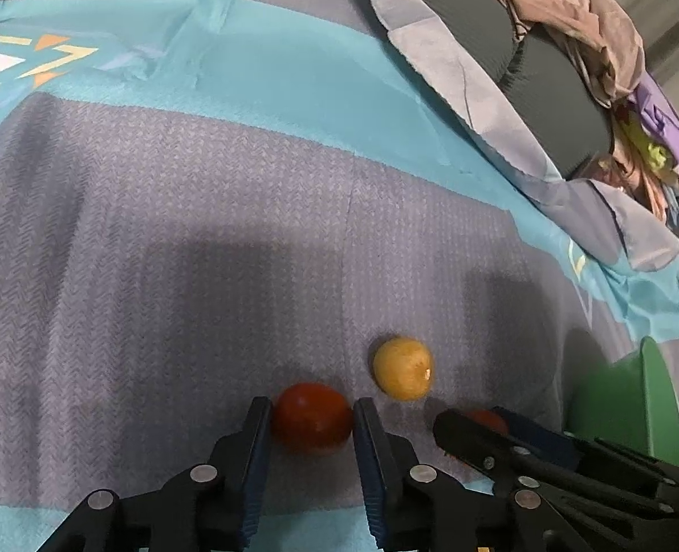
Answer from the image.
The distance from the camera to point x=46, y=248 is 9.6 cm.
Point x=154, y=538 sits 4.6 cm from the camera.
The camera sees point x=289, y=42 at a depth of 27.3 cm.
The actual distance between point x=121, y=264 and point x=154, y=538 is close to 10.1 cm.
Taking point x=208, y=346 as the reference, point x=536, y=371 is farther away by 4.7 cm.
